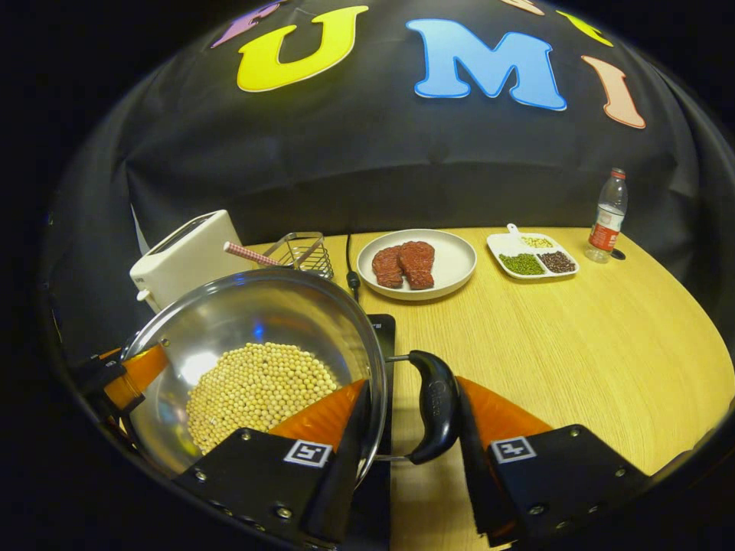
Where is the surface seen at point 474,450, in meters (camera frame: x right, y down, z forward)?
(0.034, 0.070, 0.060)

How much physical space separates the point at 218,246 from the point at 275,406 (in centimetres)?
32.2

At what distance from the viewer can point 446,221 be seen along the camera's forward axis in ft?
1.690

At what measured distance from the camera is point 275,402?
17.2 centimetres

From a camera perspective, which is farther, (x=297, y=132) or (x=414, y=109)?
(x=297, y=132)

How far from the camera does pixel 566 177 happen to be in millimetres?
380

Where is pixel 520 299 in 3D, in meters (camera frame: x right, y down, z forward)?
(0.223, 0.040, 0.310)

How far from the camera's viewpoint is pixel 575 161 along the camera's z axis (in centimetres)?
34.9

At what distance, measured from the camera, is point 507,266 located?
1.194 ft

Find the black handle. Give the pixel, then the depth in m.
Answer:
(438, 405), 0.098 m

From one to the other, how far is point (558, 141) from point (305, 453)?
0.648 metres

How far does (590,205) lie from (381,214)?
1.747ft

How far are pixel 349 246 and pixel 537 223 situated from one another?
0.445m

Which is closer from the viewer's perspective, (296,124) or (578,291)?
(578,291)

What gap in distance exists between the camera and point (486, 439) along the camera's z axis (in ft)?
0.208

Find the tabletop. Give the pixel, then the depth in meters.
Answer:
(564, 345), 0.223 meters

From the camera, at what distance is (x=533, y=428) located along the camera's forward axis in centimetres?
6.2

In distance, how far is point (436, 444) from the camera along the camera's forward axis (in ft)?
0.264

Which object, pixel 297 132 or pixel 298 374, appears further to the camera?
pixel 297 132
